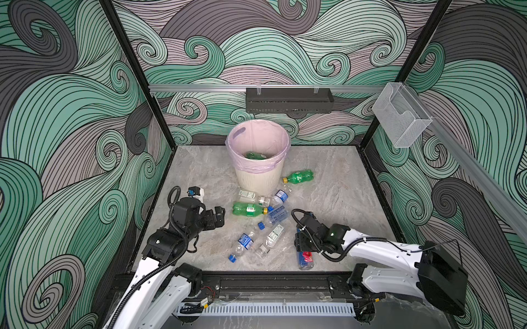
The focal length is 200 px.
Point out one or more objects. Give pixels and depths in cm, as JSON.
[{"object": "white ribbed waste bin", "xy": [264, 183], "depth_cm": 91.5}, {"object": "green bottle near bin", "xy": [306, 175], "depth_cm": 103.3}]
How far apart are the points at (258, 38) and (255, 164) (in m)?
0.52
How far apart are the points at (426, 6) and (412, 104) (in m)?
0.35
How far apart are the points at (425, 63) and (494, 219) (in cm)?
61.1
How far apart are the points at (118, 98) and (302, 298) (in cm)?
104.5
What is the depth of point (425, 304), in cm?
71.0
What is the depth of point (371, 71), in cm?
92.6
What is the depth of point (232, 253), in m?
0.81
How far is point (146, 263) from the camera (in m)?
0.46
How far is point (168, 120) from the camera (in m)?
1.13
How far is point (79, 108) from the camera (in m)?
0.63
